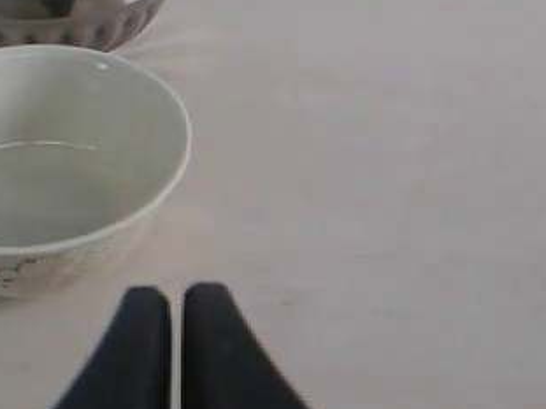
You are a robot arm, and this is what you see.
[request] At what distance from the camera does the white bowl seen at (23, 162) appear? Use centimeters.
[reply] 38.3 cm.
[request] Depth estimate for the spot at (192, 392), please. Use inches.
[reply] 3.8 in.
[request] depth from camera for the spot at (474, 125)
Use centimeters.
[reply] 45.2 cm.
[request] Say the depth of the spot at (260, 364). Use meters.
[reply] 0.096 m.
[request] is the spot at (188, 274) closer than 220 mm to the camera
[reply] No.
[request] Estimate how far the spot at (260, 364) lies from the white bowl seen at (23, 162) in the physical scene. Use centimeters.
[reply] 31.0 cm.
